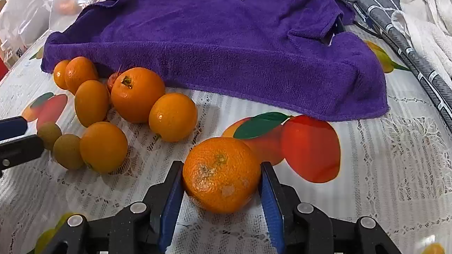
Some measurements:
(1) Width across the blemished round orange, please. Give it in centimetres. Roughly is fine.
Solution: approx. 4 centimetres
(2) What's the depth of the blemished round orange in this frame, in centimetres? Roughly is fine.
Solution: approx. 10 centimetres
